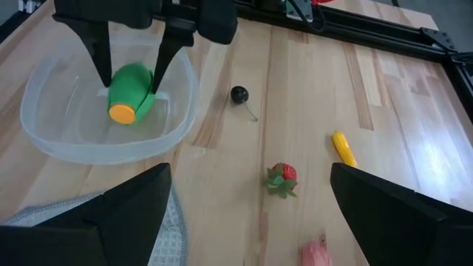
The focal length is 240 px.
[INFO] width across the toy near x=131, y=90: 5 cm
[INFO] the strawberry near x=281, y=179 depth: 26 cm
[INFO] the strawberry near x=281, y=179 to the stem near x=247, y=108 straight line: 12 cm
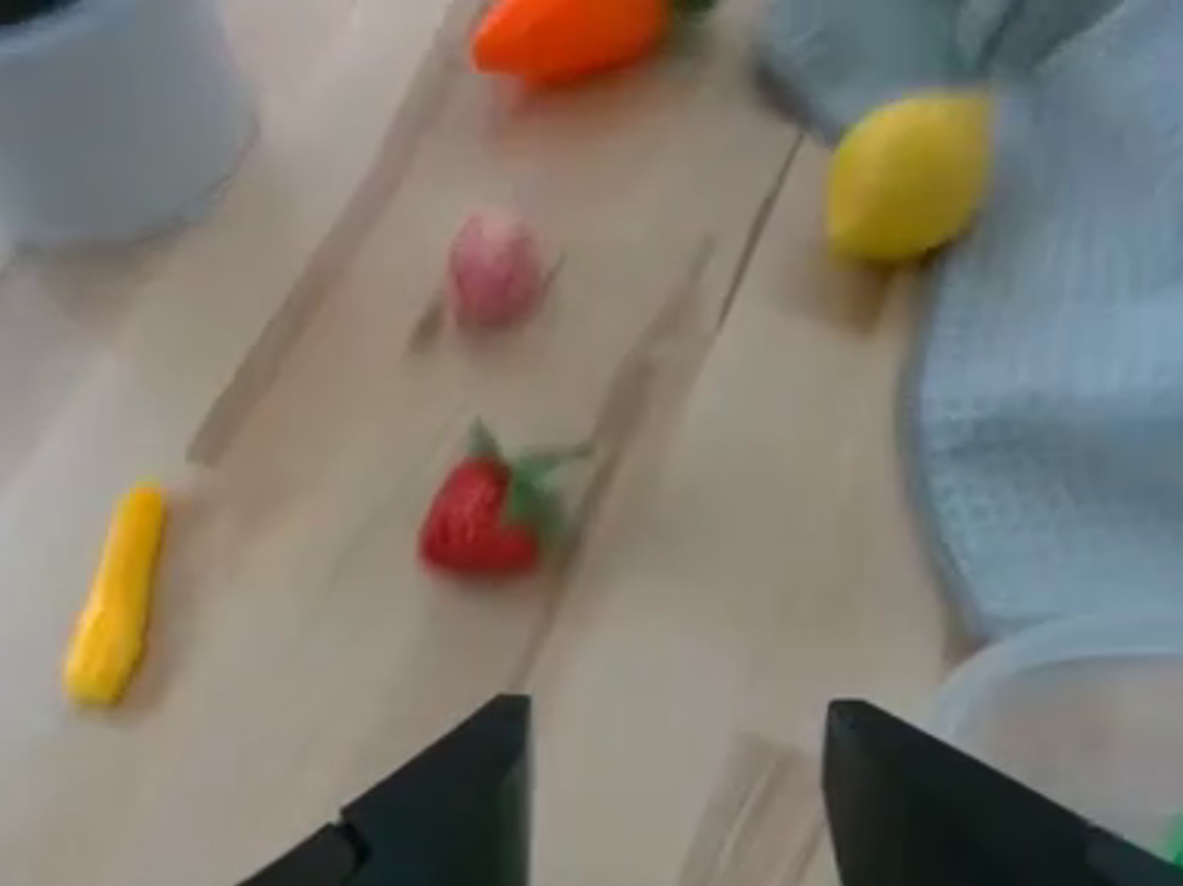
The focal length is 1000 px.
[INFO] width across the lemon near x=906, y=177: 5 cm
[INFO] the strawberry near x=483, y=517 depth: 25 cm
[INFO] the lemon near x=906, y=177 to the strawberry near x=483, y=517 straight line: 16 cm
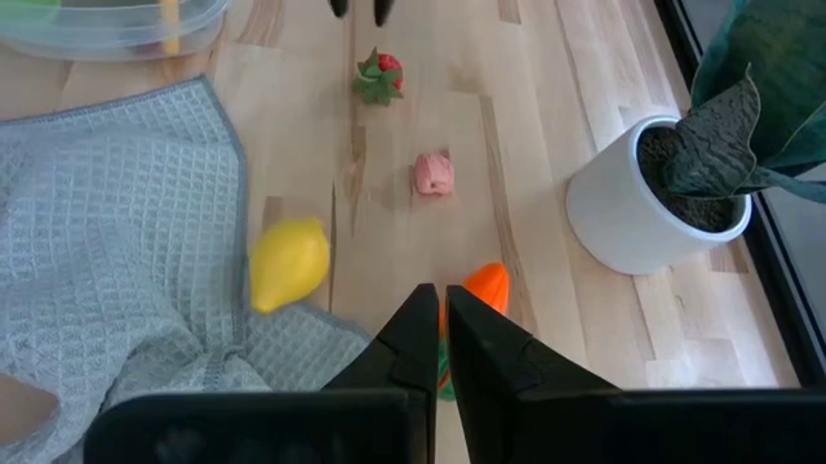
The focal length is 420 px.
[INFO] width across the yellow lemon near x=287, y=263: 4 cm
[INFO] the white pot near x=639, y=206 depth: 27 cm
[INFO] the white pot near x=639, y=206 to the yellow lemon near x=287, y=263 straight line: 22 cm
